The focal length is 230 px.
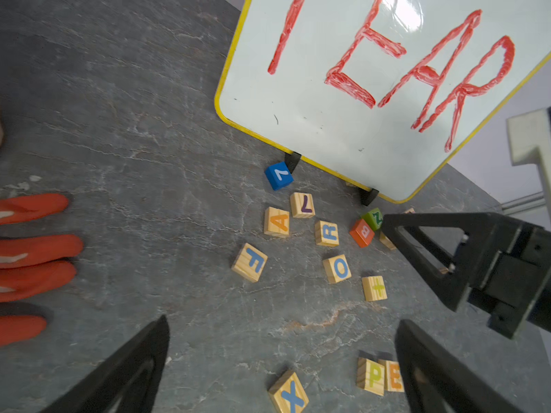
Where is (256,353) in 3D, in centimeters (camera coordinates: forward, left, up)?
(24.6, 2.0, -14.5)

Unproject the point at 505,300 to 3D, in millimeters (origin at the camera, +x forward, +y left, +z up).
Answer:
(146, -143, -55)

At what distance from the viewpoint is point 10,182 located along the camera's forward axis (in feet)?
0.65

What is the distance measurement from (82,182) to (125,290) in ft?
0.35

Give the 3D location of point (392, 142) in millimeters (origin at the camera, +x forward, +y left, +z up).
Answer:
(342, -172, 89)

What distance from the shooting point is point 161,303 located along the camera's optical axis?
0.22m

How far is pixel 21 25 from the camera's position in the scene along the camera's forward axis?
0.24 meters

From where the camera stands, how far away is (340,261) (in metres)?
0.32

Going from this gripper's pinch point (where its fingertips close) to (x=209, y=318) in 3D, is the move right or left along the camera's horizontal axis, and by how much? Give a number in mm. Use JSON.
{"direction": "left", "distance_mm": 66}

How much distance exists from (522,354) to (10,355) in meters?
0.80

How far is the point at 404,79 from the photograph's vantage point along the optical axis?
11.51 inches

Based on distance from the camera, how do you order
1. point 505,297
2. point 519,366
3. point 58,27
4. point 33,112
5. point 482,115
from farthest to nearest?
1. point 519,366
2. point 482,115
3. point 58,27
4. point 33,112
5. point 505,297

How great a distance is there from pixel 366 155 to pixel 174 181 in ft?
0.89

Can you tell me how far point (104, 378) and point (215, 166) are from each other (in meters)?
0.25

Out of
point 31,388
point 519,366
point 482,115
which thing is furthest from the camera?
point 519,366

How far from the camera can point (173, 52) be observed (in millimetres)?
326

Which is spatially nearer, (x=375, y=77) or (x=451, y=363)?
(x=451, y=363)

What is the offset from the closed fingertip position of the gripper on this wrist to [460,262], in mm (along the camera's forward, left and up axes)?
(65, -128, 13)

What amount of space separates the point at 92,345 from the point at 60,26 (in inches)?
12.82

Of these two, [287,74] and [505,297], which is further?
[287,74]

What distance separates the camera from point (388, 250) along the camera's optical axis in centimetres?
40.0

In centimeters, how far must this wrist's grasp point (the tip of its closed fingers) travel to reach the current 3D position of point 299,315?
20.3

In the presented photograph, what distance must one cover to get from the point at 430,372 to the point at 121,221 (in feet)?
0.84

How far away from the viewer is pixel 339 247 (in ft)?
1.15

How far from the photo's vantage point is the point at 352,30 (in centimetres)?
25.7

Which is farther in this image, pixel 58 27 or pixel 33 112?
pixel 58 27

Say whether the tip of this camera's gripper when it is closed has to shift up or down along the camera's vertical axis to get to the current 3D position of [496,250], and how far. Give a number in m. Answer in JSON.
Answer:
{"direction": "up", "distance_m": 0.023}
